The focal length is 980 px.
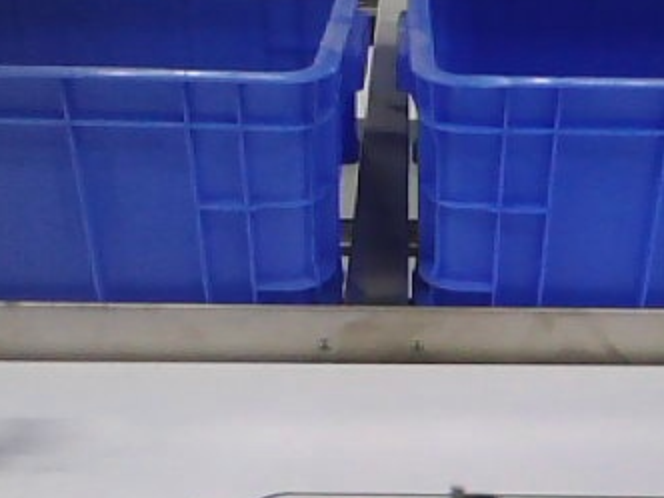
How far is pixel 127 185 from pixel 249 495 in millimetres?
202

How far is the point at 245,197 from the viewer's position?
0.578 metres

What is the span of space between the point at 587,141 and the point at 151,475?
0.957 feet

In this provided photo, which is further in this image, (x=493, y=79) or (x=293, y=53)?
(x=293, y=53)

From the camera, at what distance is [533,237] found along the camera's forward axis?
0.577m

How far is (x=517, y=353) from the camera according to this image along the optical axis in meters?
0.602

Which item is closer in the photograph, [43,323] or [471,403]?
[471,403]

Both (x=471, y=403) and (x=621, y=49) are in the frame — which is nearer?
(x=471, y=403)

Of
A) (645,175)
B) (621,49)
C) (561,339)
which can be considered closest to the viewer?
(645,175)

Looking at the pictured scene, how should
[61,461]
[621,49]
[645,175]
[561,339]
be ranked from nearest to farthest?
[61,461] → [645,175] → [561,339] → [621,49]

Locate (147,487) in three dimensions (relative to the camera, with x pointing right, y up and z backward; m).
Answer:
(-0.089, -0.116, -0.486)

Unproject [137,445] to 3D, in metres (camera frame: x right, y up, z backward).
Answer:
(-0.101, -0.102, -0.522)

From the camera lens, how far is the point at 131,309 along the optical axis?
0.611m

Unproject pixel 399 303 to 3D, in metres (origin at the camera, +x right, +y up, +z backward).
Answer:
(0.041, -0.033, -0.603)

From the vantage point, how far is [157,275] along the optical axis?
61.0 centimetres

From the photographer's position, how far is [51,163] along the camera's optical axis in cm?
57.9

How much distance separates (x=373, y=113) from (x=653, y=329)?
404 mm

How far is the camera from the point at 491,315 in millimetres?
593

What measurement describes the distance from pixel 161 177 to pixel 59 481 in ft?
0.587

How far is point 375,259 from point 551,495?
0.238 metres

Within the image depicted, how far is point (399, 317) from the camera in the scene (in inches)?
23.57

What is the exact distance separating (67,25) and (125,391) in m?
0.392

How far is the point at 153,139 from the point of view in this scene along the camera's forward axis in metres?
0.566
